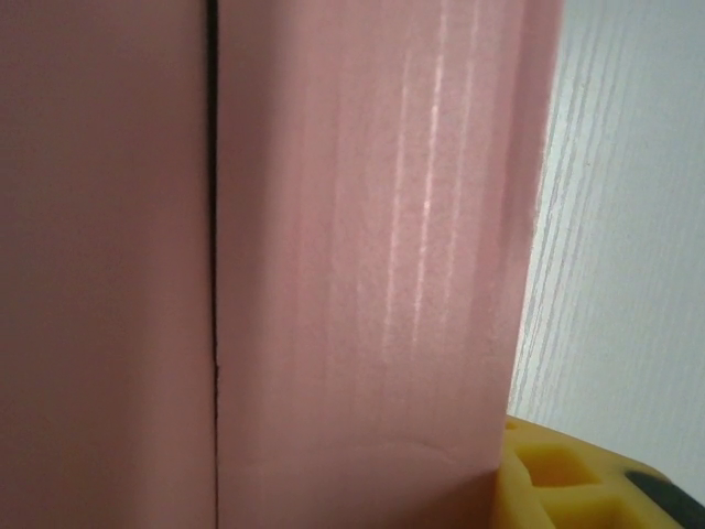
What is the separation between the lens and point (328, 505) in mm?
59

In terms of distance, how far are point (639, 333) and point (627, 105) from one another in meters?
0.085

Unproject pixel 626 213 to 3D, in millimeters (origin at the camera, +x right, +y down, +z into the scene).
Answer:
(103, -19, 159)

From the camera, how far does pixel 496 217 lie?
56mm

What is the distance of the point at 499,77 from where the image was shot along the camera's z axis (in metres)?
0.053

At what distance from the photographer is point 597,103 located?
15.4cm

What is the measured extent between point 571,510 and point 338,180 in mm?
51

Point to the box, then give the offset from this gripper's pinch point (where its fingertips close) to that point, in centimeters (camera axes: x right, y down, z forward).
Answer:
[364, 277], offset (0.0, -3.3, -3.9)

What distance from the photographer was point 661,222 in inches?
6.27

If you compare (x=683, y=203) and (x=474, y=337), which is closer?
(x=474, y=337)

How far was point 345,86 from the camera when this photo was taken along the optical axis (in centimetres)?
4.9

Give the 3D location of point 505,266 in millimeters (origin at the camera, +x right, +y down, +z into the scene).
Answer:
(21, 0, 58)

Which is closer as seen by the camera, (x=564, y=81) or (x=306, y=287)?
(x=306, y=287)

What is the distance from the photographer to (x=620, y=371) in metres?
0.167

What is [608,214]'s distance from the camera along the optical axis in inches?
6.25

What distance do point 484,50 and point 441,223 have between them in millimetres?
21

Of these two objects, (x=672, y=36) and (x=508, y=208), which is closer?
(x=508, y=208)

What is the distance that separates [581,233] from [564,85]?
53mm
